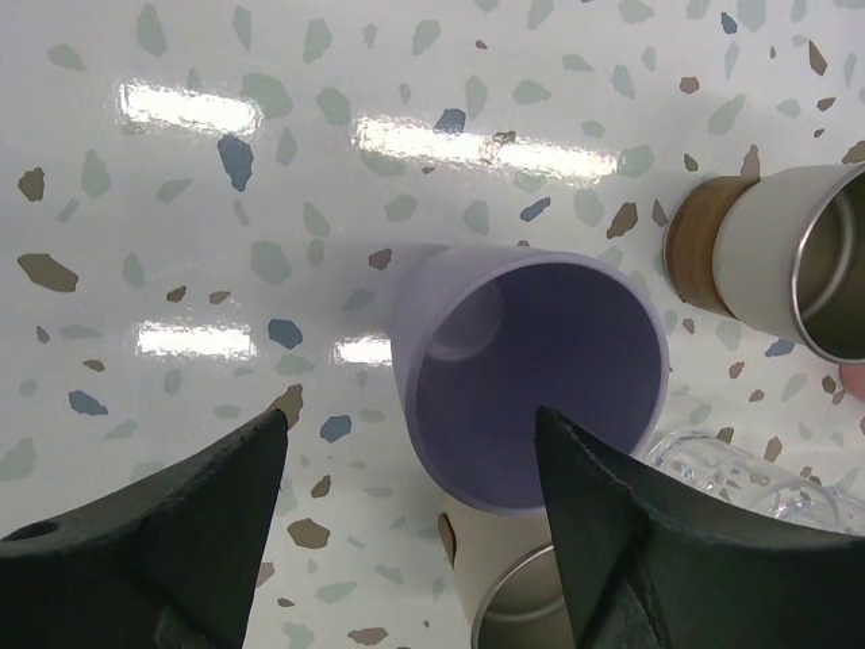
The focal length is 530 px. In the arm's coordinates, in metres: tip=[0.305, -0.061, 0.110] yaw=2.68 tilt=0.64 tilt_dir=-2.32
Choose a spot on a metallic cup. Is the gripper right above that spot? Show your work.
Metallic cup: pixel (799, 257)
Spot straight below the gripper: (412, 415)
Error right in the picture ≈ 0.138 m
Error up in the picture ≈ 0.042 m
Picture right, in the arm's axes = (cos(yaw), sin(yaw)) = (cos(2.68), sin(2.68)) = (-0.895, 0.445)
Picture up, in the arm's axes = (-sin(yaw), cos(yaw)) = (-0.445, -0.895)
Move = error right × picture right + error up × picture up = 0.138 × (-0.895, 0.445) + 0.042 × (-0.445, -0.895) = (-0.142, 0.024) m
New position = tip + move = (0.305, -0.061) + (-0.142, 0.024) = (0.163, -0.037) m
Length of the move = √((-0.142)² + 0.024²) = 0.144 m
Lined up (within 0.02 m)? 0.144 ≥ 0.02, so no
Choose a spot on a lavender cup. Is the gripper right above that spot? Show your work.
Lavender cup: pixel (527, 379)
Spot straight below the gripper: (412, 415)
Error right in the picture ≈ 0.057 m
Error up in the picture ≈ -0.011 m, after correcting for the viewing angle (in raw pixels, the point is above the landing spot)
Picture right, in the arm's axes = (cos(yaw), sin(yaw)) = (cos(2.68), sin(2.68)) = (-0.895, 0.445)
Picture up, in the arm's axes = (-sin(yaw), cos(yaw)) = (-0.445, -0.895)
Move = error right × picture right + error up × picture up = 0.057 × (-0.895, 0.445) + (-0.011) × (-0.445, -0.895) = (-0.046, 0.035) m
New position = tip + move = (0.305, -0.061) + (-0.046, 0.035) = (0.259, -0.026) m
Length of the move = √((-0.046)² + 0.035²) = 0.058 m
Lined up (within 0.02 m)? 0.058 ≥ 0.02, so no
